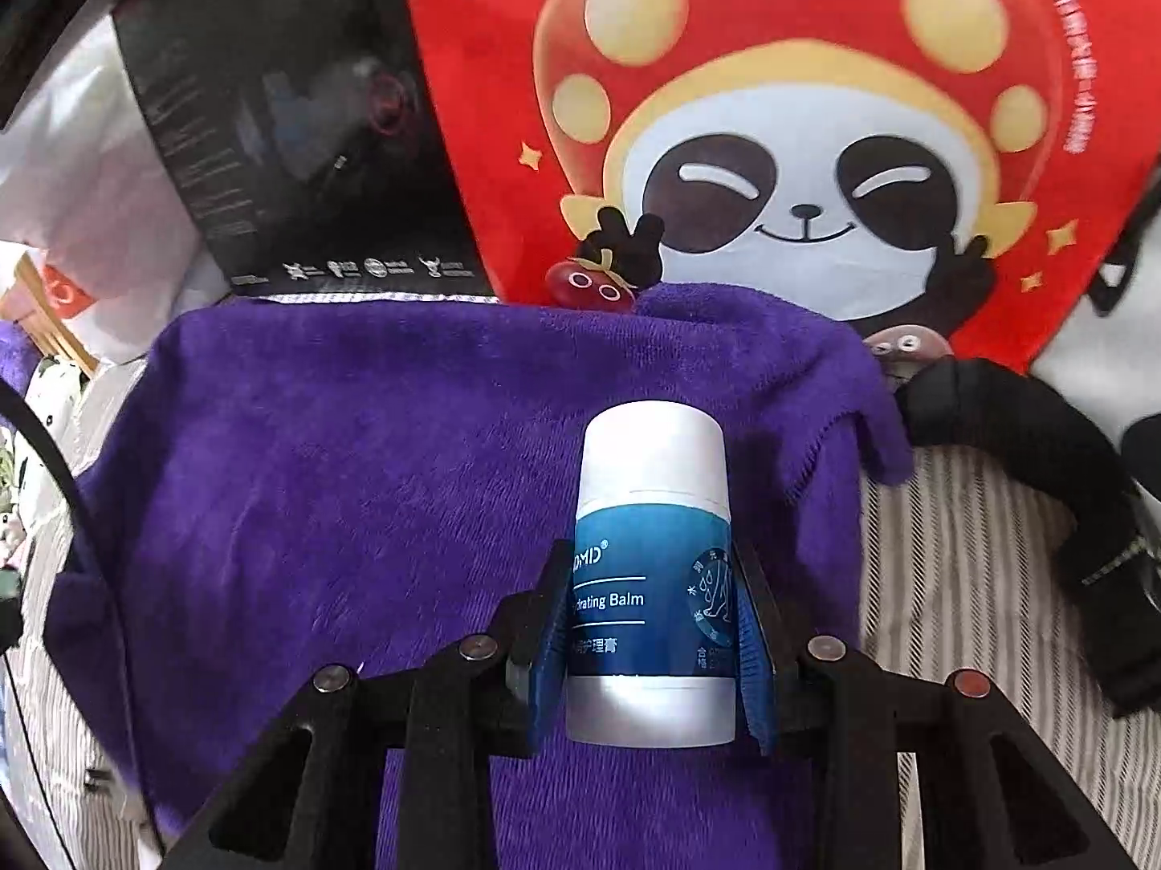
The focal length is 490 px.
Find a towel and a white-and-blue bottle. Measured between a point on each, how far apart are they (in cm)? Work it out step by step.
Towel: pixel (310, 485), depth ≈ 15.5 cm
White-and-blue bottle: pixel (653, 594), depth ≈ 8.9 cm
Offset across the image ≈ 13.1 cm
Depth offset = 15.5 − 8.9 = 6.6 cm
Total distance = √(offset across the image² + depth offset²) = √(13.1² + 6.6²) = 14.7 cm
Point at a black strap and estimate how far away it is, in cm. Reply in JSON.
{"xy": [996, 399], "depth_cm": 14.6}
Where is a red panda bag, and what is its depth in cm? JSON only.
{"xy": [881, 105], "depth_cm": 9.6}
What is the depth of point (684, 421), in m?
0.110
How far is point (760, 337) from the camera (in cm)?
13.7
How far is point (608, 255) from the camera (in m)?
0.153
